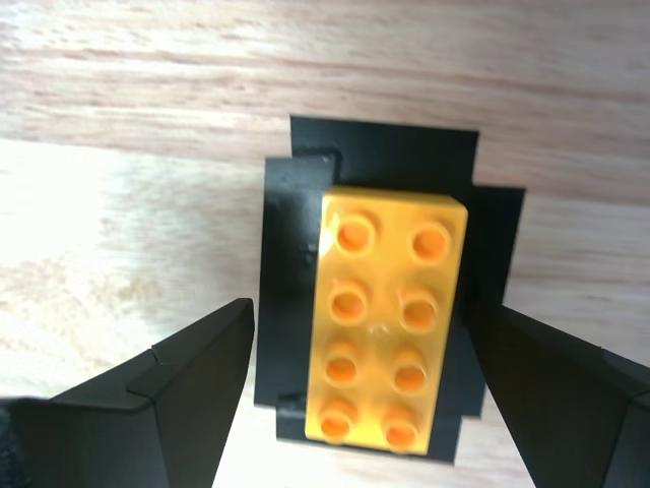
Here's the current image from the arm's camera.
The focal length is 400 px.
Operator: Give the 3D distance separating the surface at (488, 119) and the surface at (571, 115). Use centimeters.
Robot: 2.1 centimeters
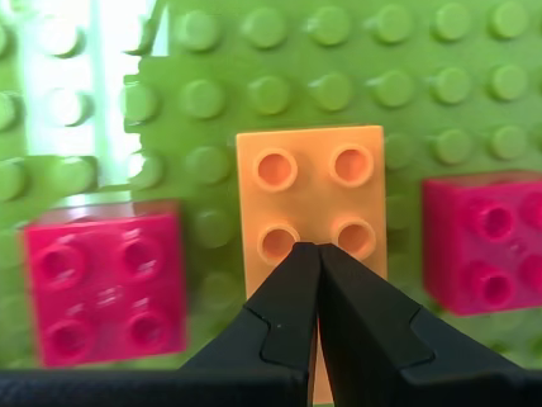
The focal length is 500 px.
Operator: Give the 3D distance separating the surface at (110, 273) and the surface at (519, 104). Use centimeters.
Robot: 11.3 centimeters
